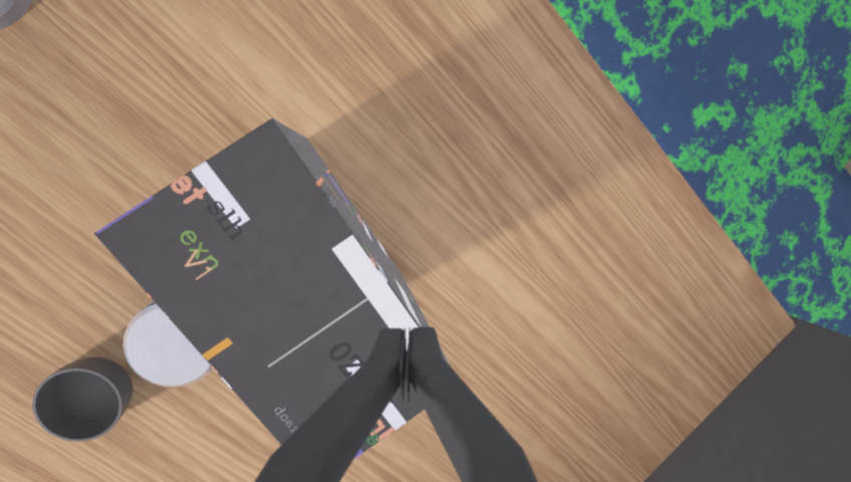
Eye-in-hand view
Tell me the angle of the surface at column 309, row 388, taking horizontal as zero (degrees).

About 0 deg

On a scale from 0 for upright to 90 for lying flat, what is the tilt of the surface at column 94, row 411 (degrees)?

About 90 deg

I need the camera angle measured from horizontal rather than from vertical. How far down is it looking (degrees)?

About 75 deg

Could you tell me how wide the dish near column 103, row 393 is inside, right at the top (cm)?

About 6.9 cm

